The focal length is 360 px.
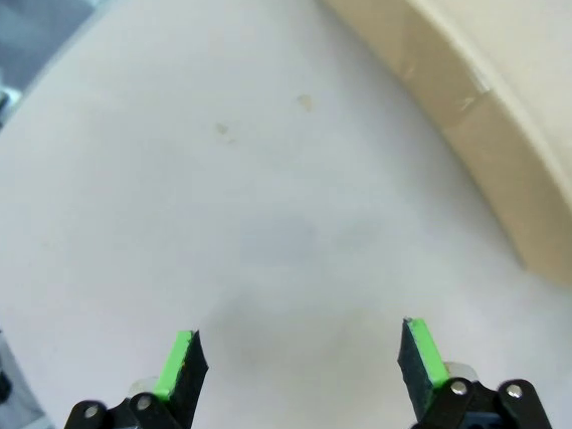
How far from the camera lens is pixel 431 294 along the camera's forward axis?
21.6 cm

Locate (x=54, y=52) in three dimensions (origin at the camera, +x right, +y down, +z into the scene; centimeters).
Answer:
(-105.4, -75.7, 131.9)

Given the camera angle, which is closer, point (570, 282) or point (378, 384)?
point (570, 282)

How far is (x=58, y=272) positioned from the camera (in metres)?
0.266

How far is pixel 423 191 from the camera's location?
0.219 meters

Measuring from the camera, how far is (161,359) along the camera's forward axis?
24.7cm

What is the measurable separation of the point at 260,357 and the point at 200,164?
138 millimetres

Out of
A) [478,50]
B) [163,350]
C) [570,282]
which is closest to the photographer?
[478,50]

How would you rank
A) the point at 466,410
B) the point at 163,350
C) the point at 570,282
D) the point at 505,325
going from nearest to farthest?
the point at 466,410 → the point at 570,282 → the point at 505,325 → the point at 163,350

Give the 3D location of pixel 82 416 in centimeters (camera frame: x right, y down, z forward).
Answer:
(-6.2, 6.2, 8.7)

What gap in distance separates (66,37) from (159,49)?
1.548 meters

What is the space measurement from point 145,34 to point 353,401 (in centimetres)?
31.9

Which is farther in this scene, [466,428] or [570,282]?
[570,282]

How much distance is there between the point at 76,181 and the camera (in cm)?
26.4

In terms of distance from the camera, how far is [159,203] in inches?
9.80

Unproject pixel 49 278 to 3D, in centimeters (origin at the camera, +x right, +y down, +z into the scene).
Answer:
(-20.6, 5.5, 26.8)

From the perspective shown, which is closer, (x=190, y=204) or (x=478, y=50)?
(x=478, y=50)

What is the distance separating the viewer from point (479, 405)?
0.301ft

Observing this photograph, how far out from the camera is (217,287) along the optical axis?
240 millimetres

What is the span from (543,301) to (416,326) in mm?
145

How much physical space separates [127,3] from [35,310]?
29.1 centimetres

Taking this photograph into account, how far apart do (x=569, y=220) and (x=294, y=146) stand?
16.7 centimetres

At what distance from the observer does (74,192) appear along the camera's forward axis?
0.865 ft
